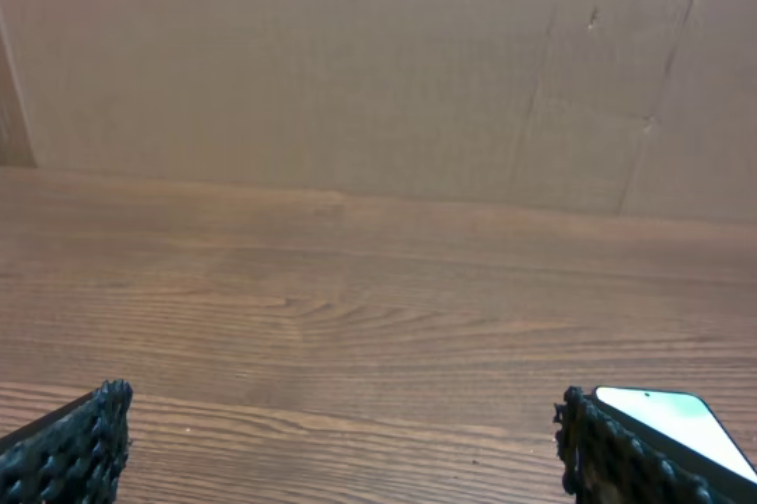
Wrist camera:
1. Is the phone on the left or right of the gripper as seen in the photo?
right
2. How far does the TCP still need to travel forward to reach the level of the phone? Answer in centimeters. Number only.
14.9
